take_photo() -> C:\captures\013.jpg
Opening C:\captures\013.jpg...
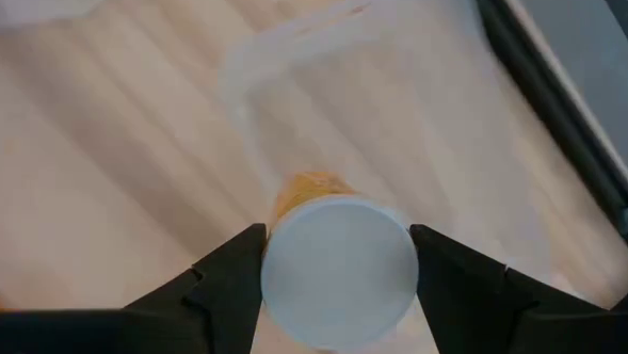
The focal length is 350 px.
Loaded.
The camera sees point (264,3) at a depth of 24 cm.
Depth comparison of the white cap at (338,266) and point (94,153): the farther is point (94,153).
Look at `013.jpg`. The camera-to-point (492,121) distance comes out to 28 cm.
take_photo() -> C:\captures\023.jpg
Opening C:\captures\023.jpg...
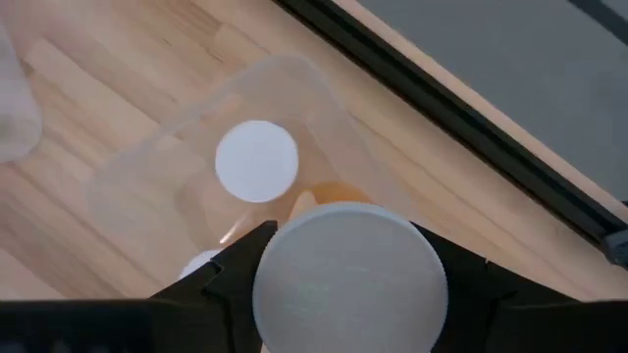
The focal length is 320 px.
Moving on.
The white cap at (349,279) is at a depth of 7 cm.
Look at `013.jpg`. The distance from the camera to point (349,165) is 26 cm.
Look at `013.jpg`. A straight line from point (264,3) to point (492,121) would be 20 cm long.
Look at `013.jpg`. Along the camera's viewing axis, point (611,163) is 28 cm out.
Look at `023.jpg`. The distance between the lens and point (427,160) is 24 cm.
